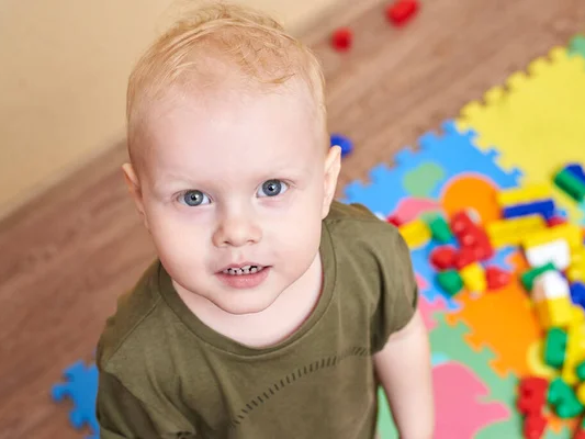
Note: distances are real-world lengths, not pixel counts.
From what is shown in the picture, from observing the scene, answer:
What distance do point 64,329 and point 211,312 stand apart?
751 millimetres

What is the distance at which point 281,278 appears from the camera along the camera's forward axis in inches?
22.5

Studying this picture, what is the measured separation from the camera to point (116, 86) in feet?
4.59

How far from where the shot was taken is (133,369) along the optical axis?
627 millimetres

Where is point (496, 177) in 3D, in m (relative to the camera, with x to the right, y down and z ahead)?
(0.39, -0.08, 1.39)

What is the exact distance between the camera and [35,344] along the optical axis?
1295mm

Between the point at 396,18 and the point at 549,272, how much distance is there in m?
0.70

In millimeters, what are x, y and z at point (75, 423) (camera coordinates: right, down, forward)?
(-355, 332, 1195)

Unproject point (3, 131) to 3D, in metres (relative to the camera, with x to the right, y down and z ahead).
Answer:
(-0.51, -0.16, 1.30)

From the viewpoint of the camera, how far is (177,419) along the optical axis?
671mm

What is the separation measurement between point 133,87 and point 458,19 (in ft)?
4.13

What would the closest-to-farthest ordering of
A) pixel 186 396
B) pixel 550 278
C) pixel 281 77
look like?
pixel 281 77, pixel 186 396, pixel 550 278

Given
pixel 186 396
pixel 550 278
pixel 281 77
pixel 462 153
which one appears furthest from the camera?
pixel 462 153

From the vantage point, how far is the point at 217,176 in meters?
0.51

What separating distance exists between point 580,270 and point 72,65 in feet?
3.15

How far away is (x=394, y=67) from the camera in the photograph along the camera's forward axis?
5.20ft

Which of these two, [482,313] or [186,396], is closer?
[186,396]

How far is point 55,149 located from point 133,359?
895 mm

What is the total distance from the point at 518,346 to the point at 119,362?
78 centimetres

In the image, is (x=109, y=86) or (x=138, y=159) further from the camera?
(x=109, y=86)

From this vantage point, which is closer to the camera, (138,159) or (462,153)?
(138,159)

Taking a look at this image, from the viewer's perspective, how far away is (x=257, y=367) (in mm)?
645

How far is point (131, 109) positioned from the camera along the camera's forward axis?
0.53 metres
